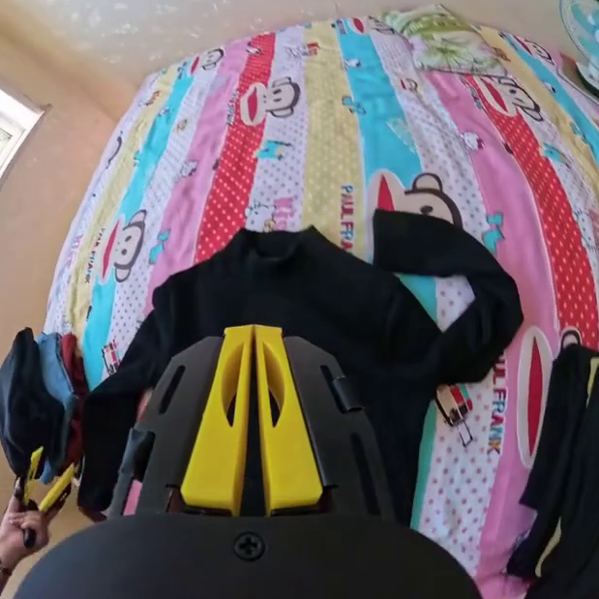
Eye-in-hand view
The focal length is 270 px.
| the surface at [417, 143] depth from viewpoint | 51.4 centimetres |
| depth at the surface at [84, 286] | 62.8 centimetres |
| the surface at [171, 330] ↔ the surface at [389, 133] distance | 61.6 centimetres |
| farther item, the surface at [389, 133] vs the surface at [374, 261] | The surface at [389, 133] |
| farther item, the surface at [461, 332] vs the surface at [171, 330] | The surface at [171, 330] |
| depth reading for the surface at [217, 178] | 60.5 centimetres |
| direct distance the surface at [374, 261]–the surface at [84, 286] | 76.6 centimetres |
